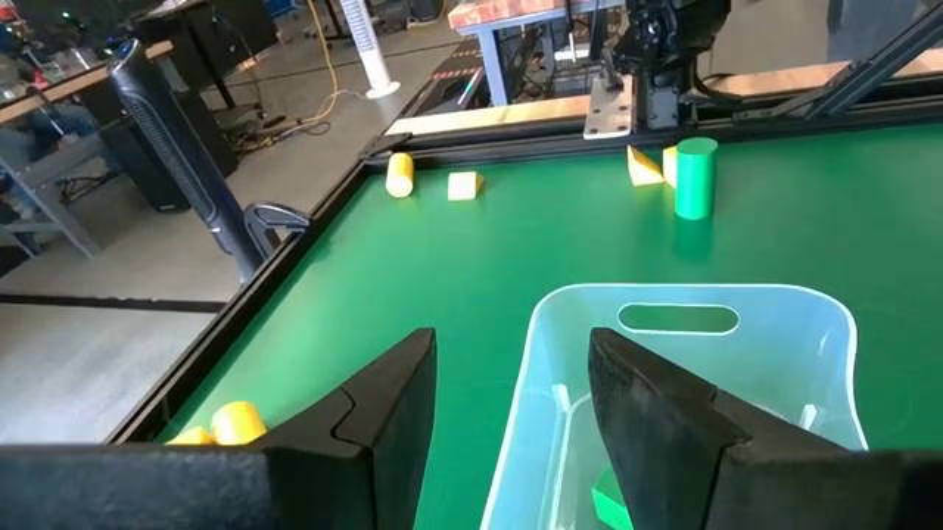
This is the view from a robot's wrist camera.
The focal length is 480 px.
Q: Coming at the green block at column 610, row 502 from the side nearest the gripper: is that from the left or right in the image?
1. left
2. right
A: 1
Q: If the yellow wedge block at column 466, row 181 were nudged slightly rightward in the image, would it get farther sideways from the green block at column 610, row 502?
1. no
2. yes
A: 1
